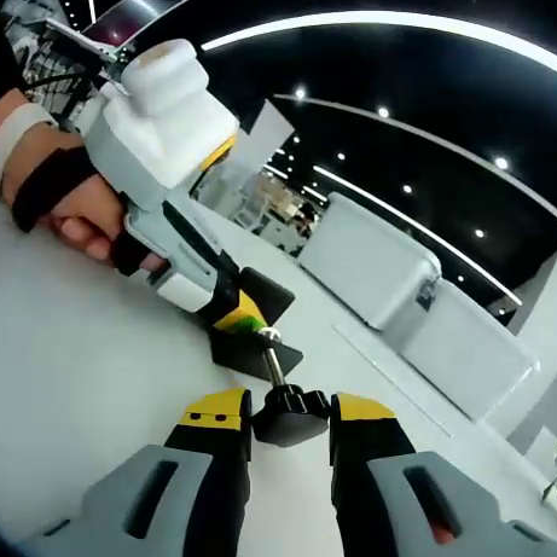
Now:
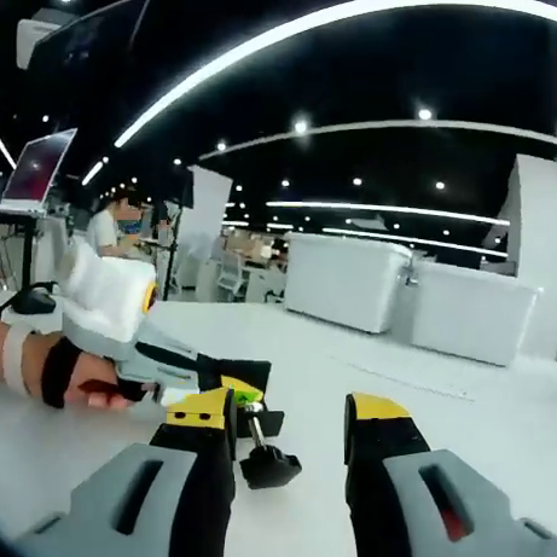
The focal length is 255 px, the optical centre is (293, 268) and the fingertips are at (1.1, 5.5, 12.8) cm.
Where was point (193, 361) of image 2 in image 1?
[216, 256]
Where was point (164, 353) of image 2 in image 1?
[190, 230]
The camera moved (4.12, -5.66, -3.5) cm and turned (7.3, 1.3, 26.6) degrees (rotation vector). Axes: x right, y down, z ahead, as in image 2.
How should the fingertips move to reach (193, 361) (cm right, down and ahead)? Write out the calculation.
In image 1: (216, 256)
Lens distortion: too large to triangulate
Depth ≈ 21.4 cm
Right of the camera ≈ -9.3 cm
Down from the camera ≈ 8.7 cm
Offset = (right, down, depth) − fingertips = (-9.3, 8.7, 21.4) − (1.1, 5.5, 12.8) = (-10.4, 3.2, 8.6) cm
Between the fingers? no
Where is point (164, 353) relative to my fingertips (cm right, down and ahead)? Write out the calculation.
In image 1: (190, 230)
Lens distortion: too large to triangulate
Depth ≈ 20.3 cm
Right of the camera ≈ -11.8 cm
Down from the camera ≈ 7.7 cm
Offset = (right, down, depth) − fingertips = (-11.8, 7.7, 20.3) − (1.1, 5.5, 12.8) = (-12.9, 2.2, 7.5) cm
Between the fingers? no
